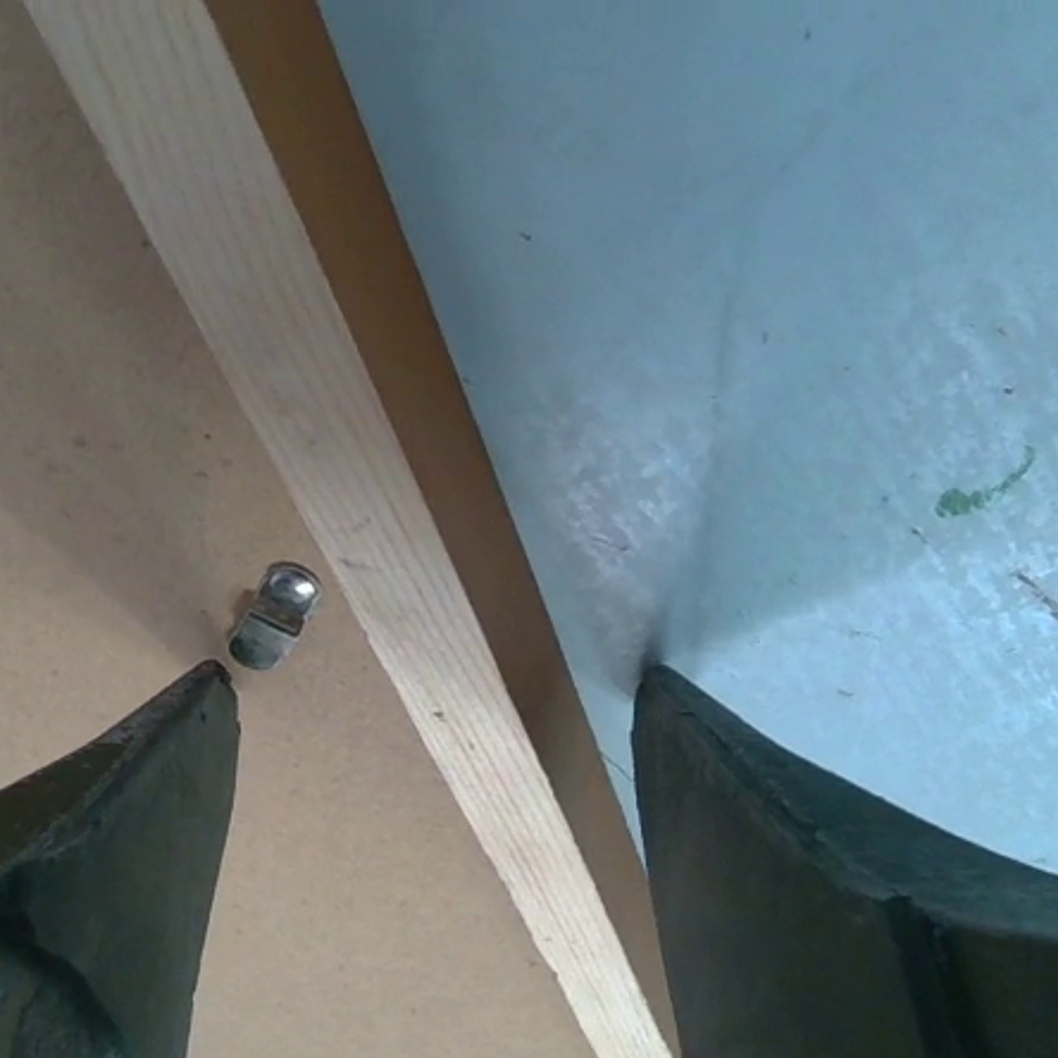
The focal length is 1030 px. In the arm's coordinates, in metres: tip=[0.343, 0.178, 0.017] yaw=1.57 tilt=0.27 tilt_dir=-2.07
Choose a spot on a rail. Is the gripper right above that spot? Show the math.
Rail: pixel (432, 682)
Where the gripper would land: (433, 688)
Error right in the picture ≈ 0.003 m
Error up in the picture ≈ 0.018 m
Picture right, in the arm's axes = (cos(yaw), sin(yaw)) = (cos(1.57), sin(1.57)) = (0.001, 1.000)
Picture up, in the arm's axes = (-sin(yaw), cos(yaw)) = (-1.000, 0.001)
Move = error right · picture right + error up · picture up = 0.003 · (0.001, 1.000) + 0.018 · (-1.000, 0.001) = (-0.018, 0.003) m
Goal = tip + move = (0.343, 0.178) + (-0.018, 0.003) = (0.325, 0.181) m
Length of the move = √((-0.018)² + 0.003²) = 0.018 m
Lined up (within 0.02 m)? 0.018 < 0.02, so yes
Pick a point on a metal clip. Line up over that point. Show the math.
Metal clip: pixel (272, 611)
Where the gripper would land: (433, 688)
Error right in the picture ≈ -0.022 m
Error up in the picture ≈ 0.016 m
Picture right, in the arm's axes = (cos(yaw), sin(yaw)) = (cos(1.57), sin(1.57)) = (0.001, 1.000)
Picture up, in the arm's axes = (-sin(yaw), cos(yaw)) = (-1.000, 0.001)
Move = error right · picture right + error up · picture up = -0.022 · (0.001, 1.000) + 0.016 · (-1.000, 0.001) = (-0.016, -0.022) m
Goal = tip + move = (0.343, 0.178) + (-0.016, -0.022) = (0.327, 0.156) m
Length of the move = √((-0.016)² + (-0.022)²) = 0.027 m
Already lined up (within 0.02 m)? 0.027 ≥ 0.02, so no
